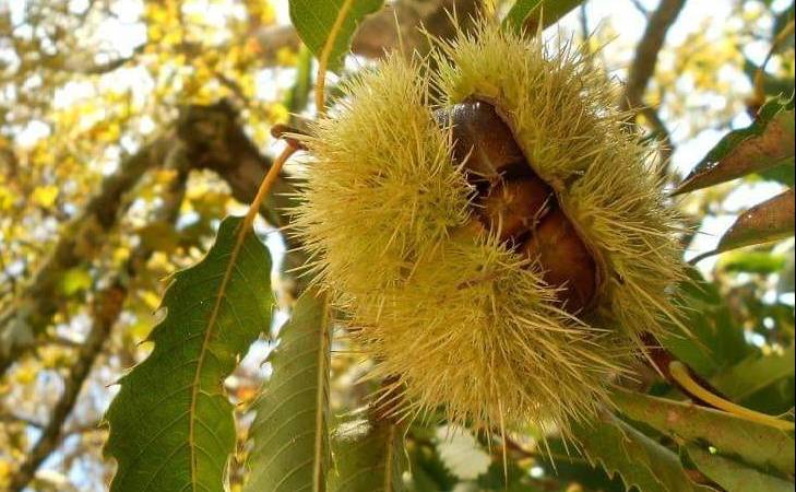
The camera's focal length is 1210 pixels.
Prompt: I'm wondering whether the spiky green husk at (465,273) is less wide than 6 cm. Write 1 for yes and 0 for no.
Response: 0

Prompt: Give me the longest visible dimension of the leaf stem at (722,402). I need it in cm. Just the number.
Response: 3.0

